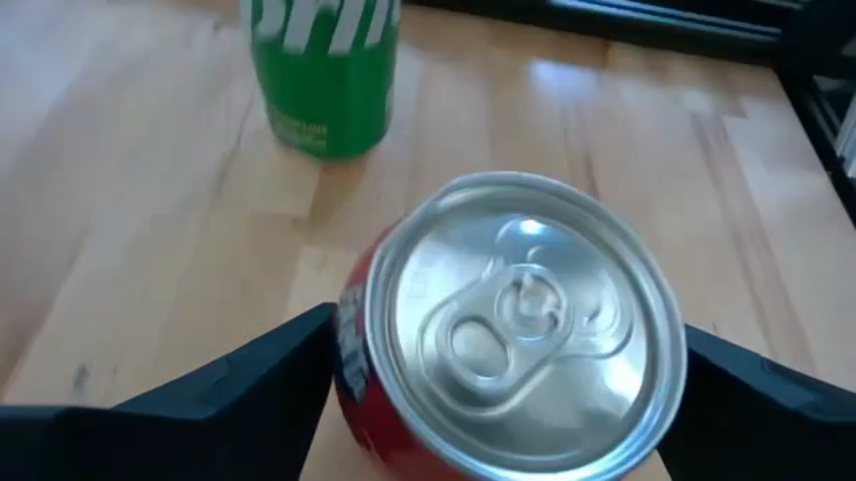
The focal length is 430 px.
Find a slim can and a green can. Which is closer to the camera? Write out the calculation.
Slim can: at (512, 366), depth ≈ 7.3 cm
Green can: at (323, 40), depth ≈ 16.4 cm
Depths: 7.3 < 16.4
Closer to the camera: slim can
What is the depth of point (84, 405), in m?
0.17
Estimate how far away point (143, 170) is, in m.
0.22
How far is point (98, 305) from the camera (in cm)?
18.1
